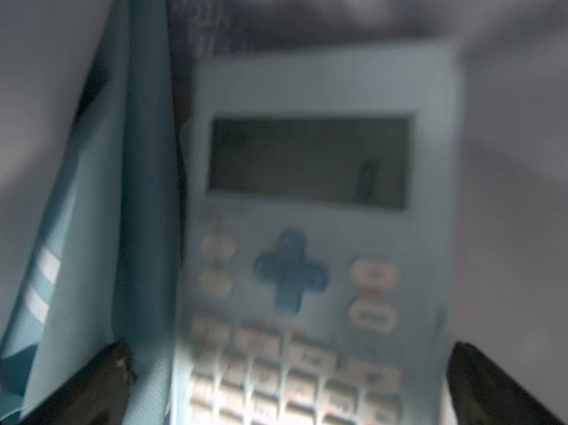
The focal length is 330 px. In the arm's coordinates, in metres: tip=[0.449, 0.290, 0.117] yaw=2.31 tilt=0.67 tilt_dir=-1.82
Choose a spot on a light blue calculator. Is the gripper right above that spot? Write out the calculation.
Light blue calculator: at (287, 350)
Spot straight below the gripper: (299, 350)
Gap right in the image ≈ -0.004 m
Gap up in the image ≈ 0.000 m
Image right, in the arm's axes = (cos(yaw), sin(yaw)) = (cos(2.31), sin(2.31)) = (-0.674, 0.739)
Image up, in the arm's axes = (-sin(yaw), cos(yaw)) = (-0.739, -0.674)
Move = gap right × image right + gap up × image up = -0.004 × (-0.674, 0.739) + 0.000 × (-0.739, -0.674) = (0.003, -0.003) m
Target = tip + move = (0.449, 0.290) + (0.003, -0.003) = (0.452, 0.287) m
Length of the move = √(0.003² + (-0.003)²) = 0.004 m
Lined up (within 0.02 m)? 0.004 < 0.02, so yes
